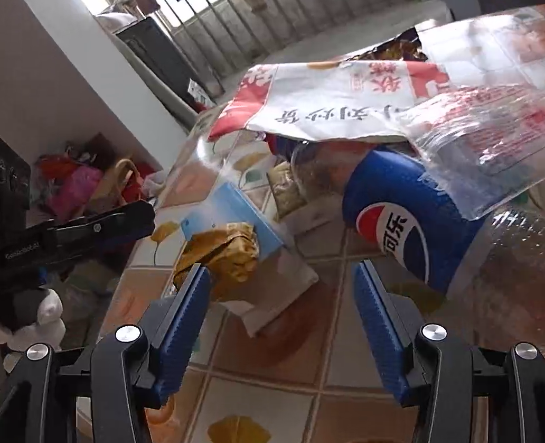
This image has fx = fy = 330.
(1) depth of the spot at (318, 363)
Report lengths in inches. Format: JSON
Solution: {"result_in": 7.8}
(2) I'd like to know which is nearer the camera: the spot at (543, 42) or the spot at (227, 68). Format: JSON
Solution: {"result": "spot at (543, 42)"}
(3) How far is the spot at (531, 74) from me, looking through this camera (inches)? Format: JSON
Solution: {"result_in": 8.7}
